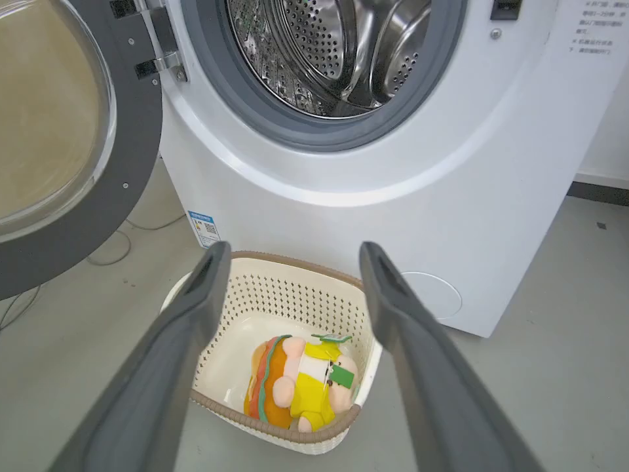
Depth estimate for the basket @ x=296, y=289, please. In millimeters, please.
Its depth is about 553 millimeters.

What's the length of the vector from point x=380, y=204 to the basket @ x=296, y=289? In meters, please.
It's about 0.208 meters.

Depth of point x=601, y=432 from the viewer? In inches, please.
Maybe 18.0 inches.

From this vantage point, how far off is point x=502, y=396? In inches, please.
19.7 inches.

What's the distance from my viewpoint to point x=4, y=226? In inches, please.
It's 13.8 inches away.

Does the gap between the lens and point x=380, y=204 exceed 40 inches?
no

